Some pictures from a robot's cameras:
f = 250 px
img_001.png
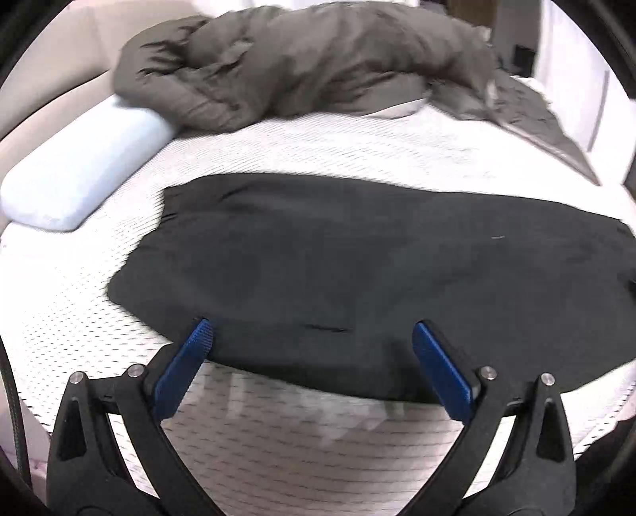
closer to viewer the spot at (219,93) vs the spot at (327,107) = the spot at (219,93)
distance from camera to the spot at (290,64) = 36 centimeters
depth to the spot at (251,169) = 35 centimeters
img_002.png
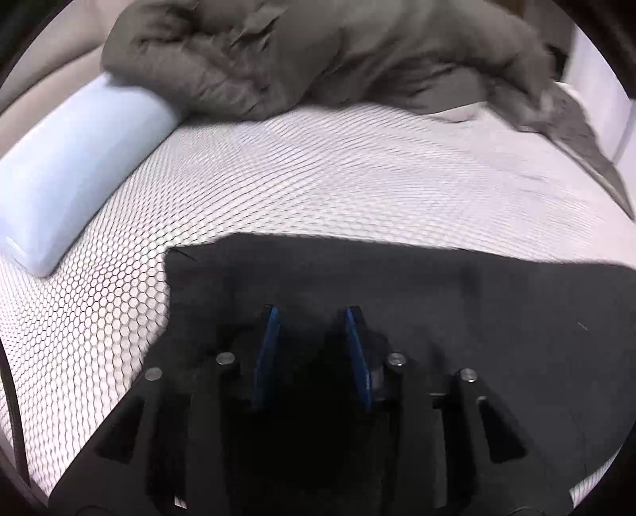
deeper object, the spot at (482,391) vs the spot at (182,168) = the spot at (182,168)
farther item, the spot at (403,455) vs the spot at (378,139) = the spot at (378,139)
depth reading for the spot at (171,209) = 21 centimeters
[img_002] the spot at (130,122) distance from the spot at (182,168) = 13 centimeters
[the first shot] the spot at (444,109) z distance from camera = 53 centimeters
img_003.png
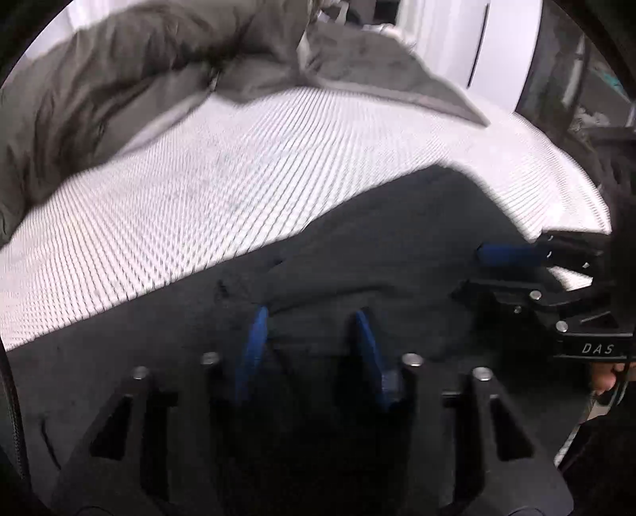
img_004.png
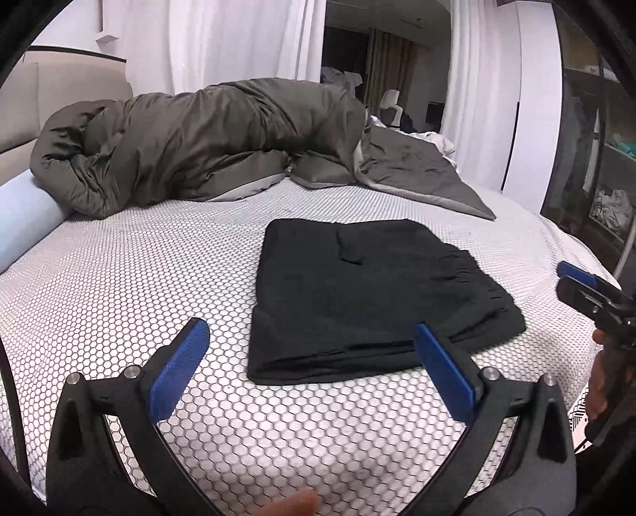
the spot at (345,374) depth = 23 centimeters
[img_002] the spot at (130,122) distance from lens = 23 centimeters
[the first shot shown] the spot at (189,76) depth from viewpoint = 39 centimeters
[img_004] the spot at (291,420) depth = 19 centimeters
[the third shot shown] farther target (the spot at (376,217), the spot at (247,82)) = the spot at (247,82)
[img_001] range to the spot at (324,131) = 45 centimeters
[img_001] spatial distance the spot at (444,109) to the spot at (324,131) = 40 centimeters
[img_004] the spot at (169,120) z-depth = 50 centimeters
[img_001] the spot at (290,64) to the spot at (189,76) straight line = 24 centimeters
